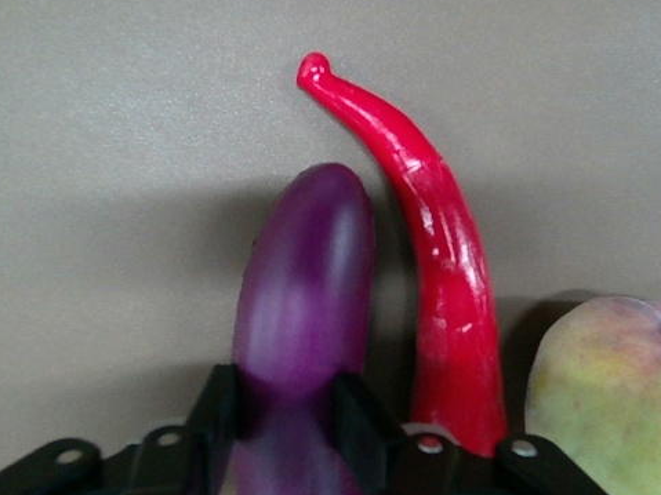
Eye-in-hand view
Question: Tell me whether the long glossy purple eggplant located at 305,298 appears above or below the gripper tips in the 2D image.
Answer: In the 2D image, the long glossy purple eggplant located at 305,298 is above the gripper tips.

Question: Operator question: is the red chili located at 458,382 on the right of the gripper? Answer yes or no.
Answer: Yes

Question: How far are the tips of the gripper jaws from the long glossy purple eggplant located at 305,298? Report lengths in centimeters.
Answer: That's about 4.3 cm.

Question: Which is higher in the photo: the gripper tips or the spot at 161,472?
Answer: The gripper tips are higher in the photo.

